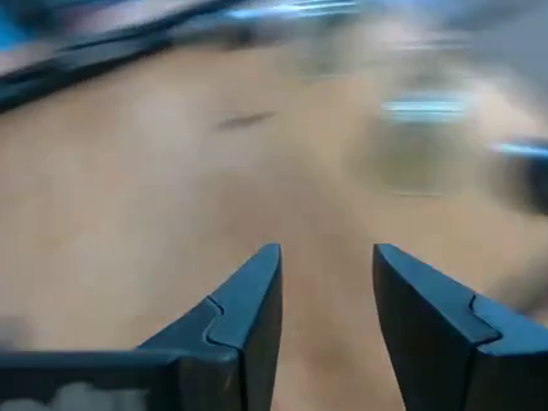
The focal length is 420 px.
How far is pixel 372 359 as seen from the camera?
0.371 meters

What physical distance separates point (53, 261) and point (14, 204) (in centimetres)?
11.2

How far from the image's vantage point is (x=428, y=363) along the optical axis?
0.246 feet

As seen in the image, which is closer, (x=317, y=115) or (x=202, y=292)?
(x=202, y=292)

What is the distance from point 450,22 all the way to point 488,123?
191.3 centimetres

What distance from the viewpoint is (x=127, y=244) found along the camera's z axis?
1.561 ft

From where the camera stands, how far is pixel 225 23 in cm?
69.3

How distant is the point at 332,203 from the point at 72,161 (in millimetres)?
351

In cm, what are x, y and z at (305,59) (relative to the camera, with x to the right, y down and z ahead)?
(4.9, -22.3, 62.7)

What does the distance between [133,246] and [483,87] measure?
1.554 ft

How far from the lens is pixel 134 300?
0.435 m

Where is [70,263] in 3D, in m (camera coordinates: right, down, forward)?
(-0.223, 0.064, 0.470)

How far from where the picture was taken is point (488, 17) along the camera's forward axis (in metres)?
2.074

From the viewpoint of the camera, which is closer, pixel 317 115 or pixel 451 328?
pixel 451 328

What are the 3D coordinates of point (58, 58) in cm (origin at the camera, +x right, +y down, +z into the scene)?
(-33.7, -23.1, 66.0)

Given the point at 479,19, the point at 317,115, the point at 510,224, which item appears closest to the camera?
the point at 510,224

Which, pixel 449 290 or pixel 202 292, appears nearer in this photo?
pixel 449 290

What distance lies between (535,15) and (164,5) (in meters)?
2.117

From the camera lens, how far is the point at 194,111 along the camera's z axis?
59.1 cm

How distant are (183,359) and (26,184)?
600mm

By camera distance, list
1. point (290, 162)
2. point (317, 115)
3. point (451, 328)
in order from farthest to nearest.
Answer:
point (317, 115) > point (290, 162) > point (451, 328)

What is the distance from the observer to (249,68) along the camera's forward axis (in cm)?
63.2

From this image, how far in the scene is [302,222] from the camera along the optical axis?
18.25 inches
